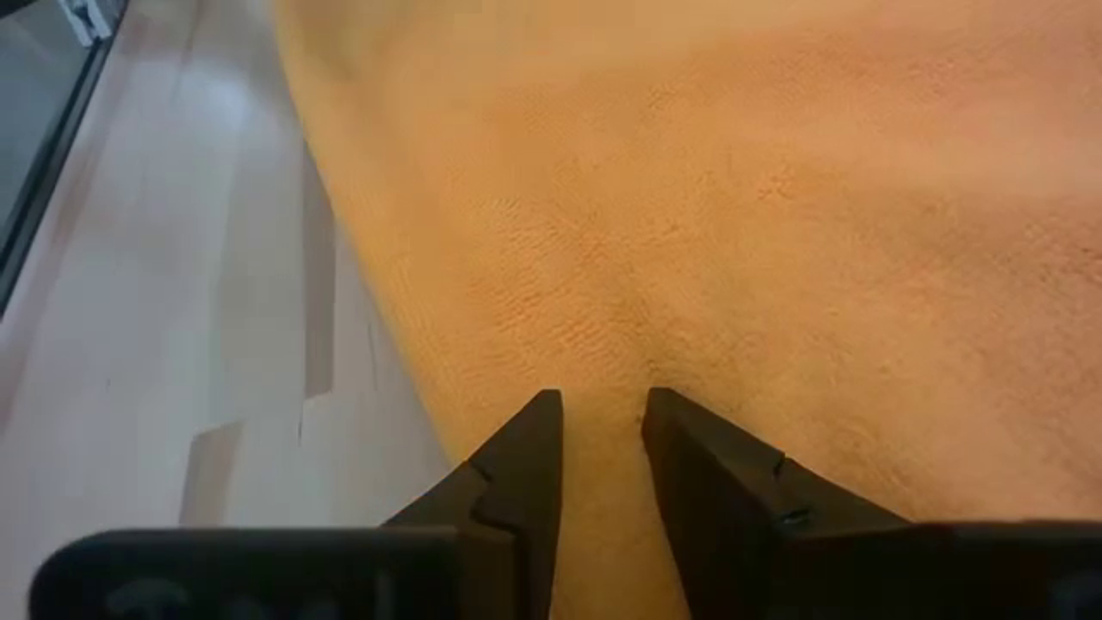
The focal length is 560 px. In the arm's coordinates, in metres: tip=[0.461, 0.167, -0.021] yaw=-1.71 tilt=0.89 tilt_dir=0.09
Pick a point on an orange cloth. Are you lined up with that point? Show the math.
Orange cloth: pixel (744, 200)
Going straight down, the gripper lands at: (605, 407)
Error right in the image ≈ 0.032 m
Error up in the image ≈ 0.037 m
Image right, in the arm's axes = (cos(yaw), sin(yaw)) = (cos(-1.71), sin(-1.71)) = (-0.139, -0.990)
Image up, in the arm's axes = (-sin(yaw), cos(yaw)) = (0.990, -0.139)
Move = error right * image right + error up * image up = 0.032 * (-0.139, -0.990) + 0.037 * (0.990, -0.139) = (0.032, -0.037) m
Goal = tip + move = (0.461, 0.167) + (0.032, -0.037) = (0.493, 0.130) m
Length of the move = sqrt(0.032^2 + (-0.037)^2) = 0.049 m
Lined up (within 0.02 m)? 0.049 >= 0.02, so no
